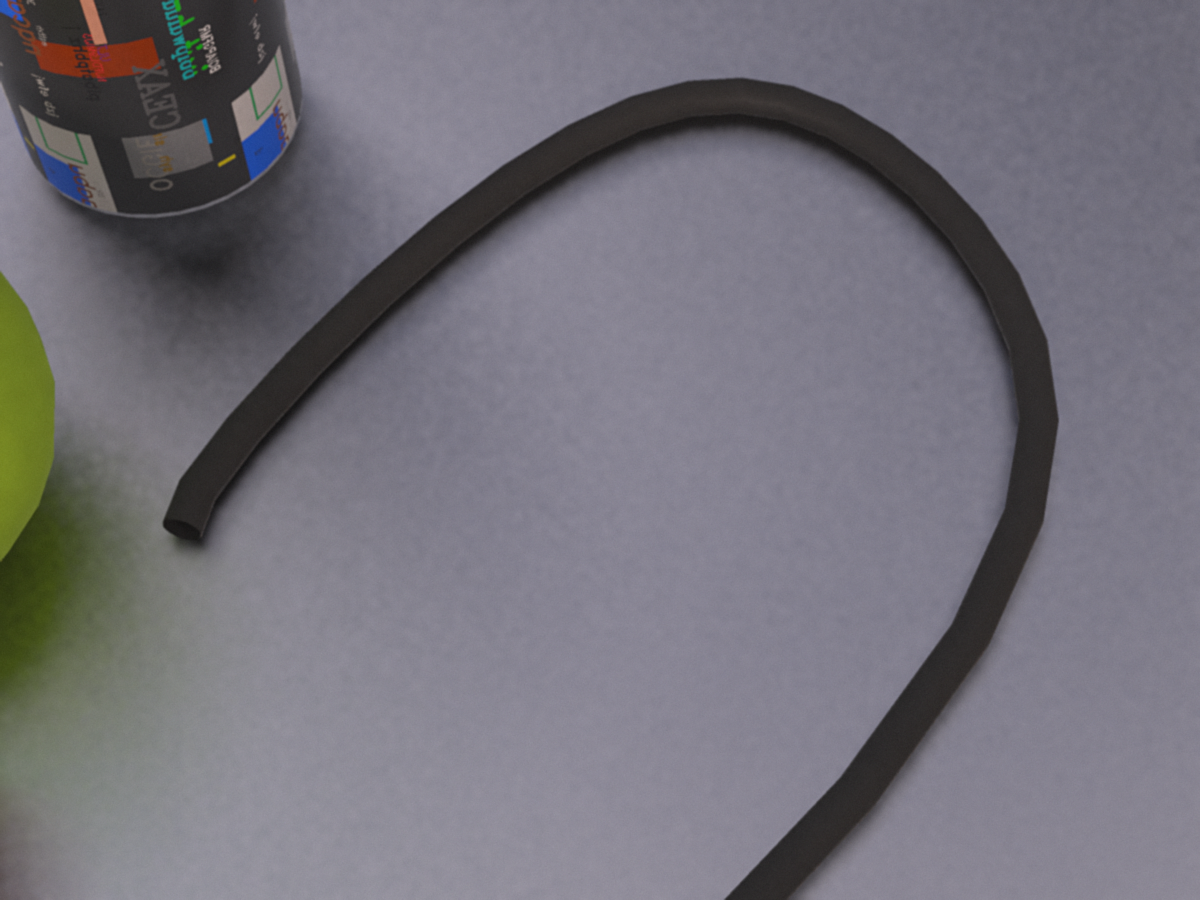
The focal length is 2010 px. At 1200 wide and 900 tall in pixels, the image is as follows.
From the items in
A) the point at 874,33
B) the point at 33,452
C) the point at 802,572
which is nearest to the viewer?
the point at 33,452

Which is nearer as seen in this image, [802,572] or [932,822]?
[932,822]

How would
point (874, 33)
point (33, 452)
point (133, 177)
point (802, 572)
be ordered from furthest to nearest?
1. point (874, 33)
2. point (133, 177)
3. point (802, 572)
4. point (33, 452)

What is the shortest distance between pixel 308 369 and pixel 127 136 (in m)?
0.051

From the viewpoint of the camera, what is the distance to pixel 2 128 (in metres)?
0.386

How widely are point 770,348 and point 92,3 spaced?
0.128 metres

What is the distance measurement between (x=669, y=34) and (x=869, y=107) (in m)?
0.042

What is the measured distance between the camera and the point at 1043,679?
1.061 feet

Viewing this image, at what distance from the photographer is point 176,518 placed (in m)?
0.333

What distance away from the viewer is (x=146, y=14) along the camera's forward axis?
32.7 centimetres

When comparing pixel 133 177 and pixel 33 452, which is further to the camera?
pixel 133 177

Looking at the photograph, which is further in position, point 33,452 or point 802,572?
point 802,572

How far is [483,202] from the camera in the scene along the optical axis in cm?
36.7

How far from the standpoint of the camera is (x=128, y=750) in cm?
31.9

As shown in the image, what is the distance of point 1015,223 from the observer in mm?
371

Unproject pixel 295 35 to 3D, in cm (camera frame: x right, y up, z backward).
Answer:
(-6.0, 8.2, -39.7)

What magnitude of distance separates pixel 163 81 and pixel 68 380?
56mm

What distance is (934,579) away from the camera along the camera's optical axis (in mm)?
333

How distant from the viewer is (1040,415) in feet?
1.120

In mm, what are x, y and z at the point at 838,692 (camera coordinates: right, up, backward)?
(38, -39, -323)

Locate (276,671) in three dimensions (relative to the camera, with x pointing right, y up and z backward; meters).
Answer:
(-0.052, -0.036, -0.326)

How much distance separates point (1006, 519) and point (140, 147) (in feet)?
0.532
